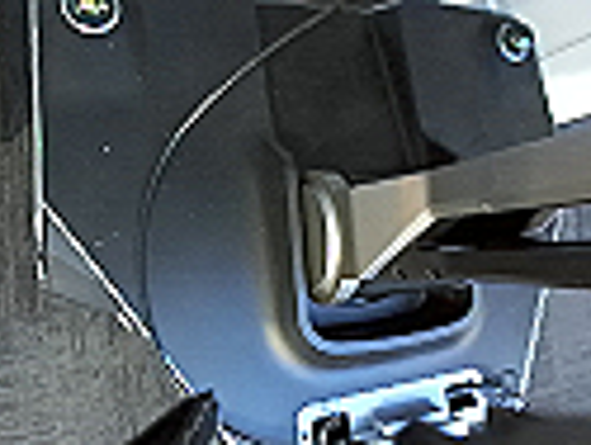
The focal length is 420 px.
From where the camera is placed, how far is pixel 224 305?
392 mm

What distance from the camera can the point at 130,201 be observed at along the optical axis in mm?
379

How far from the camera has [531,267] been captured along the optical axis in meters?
0.241

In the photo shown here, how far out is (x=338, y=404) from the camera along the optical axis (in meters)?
0.410

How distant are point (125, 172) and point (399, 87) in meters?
0.352

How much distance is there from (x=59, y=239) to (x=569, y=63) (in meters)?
0.718

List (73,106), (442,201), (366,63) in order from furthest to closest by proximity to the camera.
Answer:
1. (366,63)
2. (73,106)
3. (442,201)

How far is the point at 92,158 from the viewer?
375mm

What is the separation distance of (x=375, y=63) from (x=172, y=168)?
0.316 meters

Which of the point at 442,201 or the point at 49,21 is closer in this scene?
the point at 442,201

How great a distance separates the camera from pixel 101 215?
0.368 meters

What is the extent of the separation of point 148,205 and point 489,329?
1.312 ft

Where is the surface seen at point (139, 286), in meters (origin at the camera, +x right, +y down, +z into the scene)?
(-0.139, 0.057, 0.368)

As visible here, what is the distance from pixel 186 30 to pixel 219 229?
0.694 ft

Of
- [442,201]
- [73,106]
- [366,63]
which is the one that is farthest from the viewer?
[366,63]

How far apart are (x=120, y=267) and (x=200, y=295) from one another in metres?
0.076

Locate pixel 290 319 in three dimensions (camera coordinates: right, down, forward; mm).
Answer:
(-5, 94, 407)

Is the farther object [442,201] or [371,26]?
[371,26]

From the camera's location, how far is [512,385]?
1.623 ft

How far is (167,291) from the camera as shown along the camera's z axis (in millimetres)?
376

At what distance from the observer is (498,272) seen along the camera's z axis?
25.6 centimetres

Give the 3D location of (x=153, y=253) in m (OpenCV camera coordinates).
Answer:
(-0.129, 0.028, 0.378)
